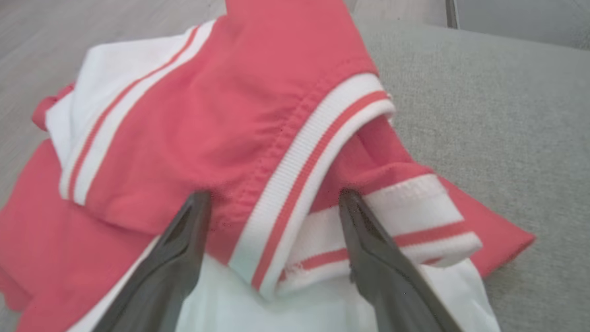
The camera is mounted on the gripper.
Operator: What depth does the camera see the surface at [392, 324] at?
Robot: 6.9 cm
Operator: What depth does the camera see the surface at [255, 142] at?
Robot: 10.3 cm
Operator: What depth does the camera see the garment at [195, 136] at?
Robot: 11.4 cm
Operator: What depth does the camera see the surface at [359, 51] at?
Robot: 11.4 cm
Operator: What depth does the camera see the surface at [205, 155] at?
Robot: 10.7 cm
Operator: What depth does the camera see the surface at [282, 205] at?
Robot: 9.5 cm
